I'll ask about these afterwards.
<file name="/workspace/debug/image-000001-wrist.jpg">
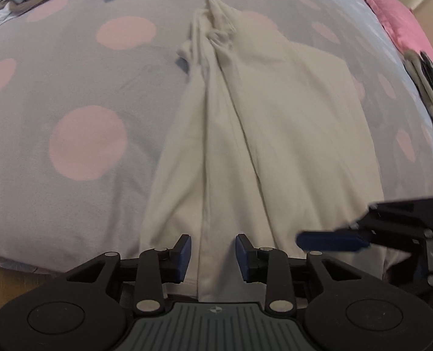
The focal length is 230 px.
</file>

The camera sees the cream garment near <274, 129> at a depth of 19.9 cm.
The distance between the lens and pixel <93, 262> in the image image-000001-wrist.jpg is 8.0 cm.
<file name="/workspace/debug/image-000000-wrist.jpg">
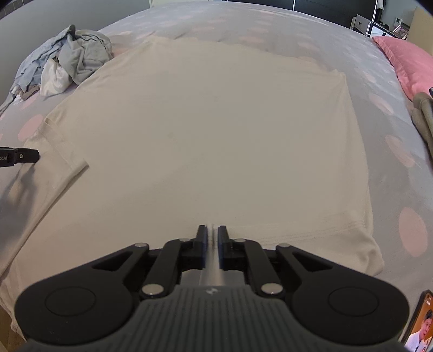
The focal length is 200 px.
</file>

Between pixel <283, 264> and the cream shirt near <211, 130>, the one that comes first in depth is pixel <283, 264>.
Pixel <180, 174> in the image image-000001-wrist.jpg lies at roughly 16.1 cm from the camera.
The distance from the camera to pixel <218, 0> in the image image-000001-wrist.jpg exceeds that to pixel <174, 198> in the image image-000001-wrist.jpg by 5.1 cm.
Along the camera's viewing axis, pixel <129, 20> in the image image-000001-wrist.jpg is 21.8 cm out.
